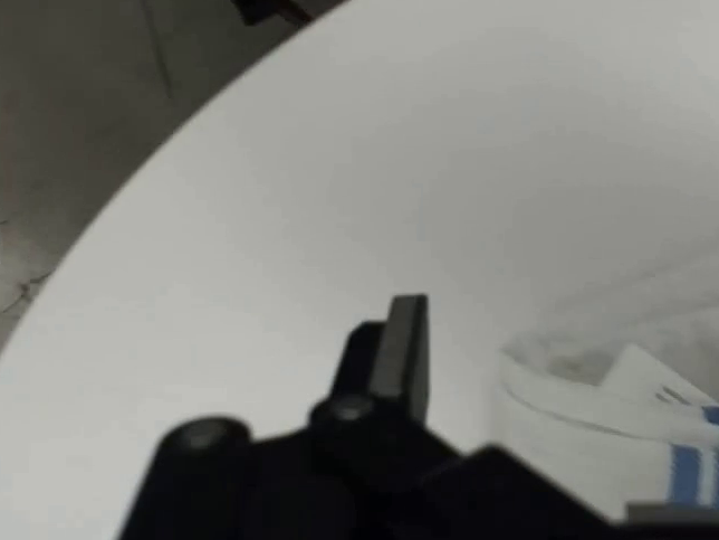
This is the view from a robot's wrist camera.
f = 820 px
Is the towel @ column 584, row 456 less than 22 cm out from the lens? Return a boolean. false
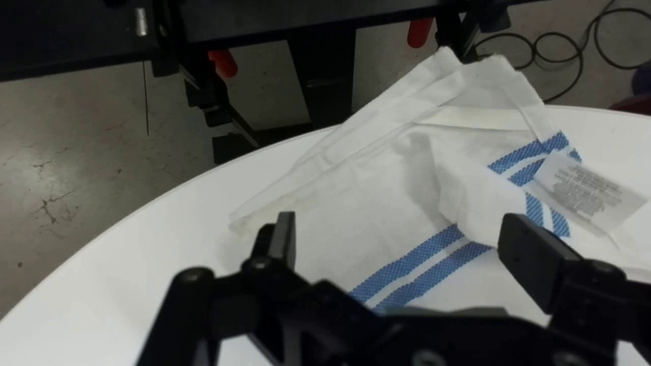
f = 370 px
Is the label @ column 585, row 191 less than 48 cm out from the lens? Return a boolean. true
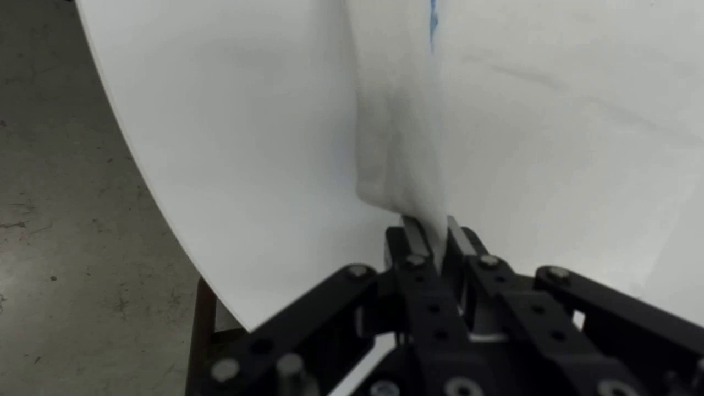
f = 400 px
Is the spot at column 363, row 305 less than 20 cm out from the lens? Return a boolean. true
